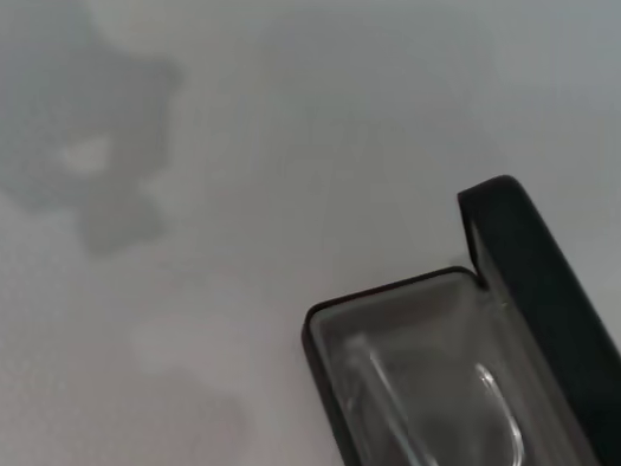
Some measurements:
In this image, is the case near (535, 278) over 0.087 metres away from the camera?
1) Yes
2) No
1
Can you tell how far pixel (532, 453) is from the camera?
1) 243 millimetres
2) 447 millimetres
1
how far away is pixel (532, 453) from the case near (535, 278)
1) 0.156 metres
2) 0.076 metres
2
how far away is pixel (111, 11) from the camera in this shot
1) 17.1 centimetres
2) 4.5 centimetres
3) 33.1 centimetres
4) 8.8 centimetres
3
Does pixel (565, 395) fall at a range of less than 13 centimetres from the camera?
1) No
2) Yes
1
